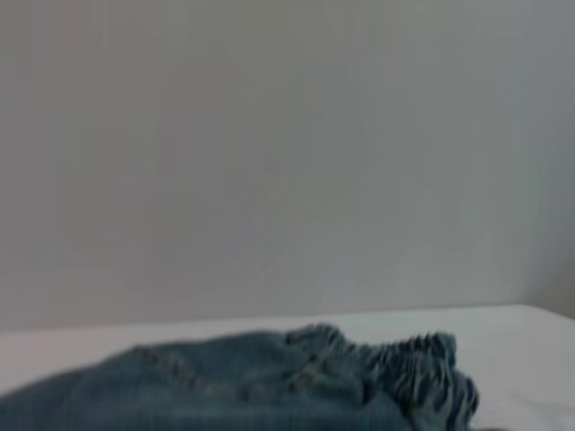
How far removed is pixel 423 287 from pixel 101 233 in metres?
0.328

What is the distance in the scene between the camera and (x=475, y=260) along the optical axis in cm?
58.5

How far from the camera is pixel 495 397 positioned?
383mm

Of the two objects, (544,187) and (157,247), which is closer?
(157,247)

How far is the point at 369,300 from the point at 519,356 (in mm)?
141

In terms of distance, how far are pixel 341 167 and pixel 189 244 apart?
15.4 cm

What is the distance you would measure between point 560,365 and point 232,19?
388 mm

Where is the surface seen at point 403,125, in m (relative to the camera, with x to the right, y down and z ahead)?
(0.113, -0.086, 0.508)

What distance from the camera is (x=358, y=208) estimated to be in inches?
20.05

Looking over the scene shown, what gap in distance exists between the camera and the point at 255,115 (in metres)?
0.443

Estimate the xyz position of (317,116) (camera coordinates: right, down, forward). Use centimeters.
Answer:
(3.1, -8.7, 46.8)

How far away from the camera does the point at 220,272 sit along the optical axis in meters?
0.457

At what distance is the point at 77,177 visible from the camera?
1.263ft

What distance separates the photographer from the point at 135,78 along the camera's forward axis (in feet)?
1.291

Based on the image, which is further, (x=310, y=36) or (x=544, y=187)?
(x=544, y=187)

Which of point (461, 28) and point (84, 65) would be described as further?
point (461, 28)

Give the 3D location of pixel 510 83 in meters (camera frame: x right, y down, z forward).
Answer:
(0.225, -0.132, 0.542)

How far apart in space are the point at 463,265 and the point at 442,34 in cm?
23.5

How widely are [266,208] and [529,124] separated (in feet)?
0.975

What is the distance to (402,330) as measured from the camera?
19.61 inches

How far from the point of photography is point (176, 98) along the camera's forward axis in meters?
0.411
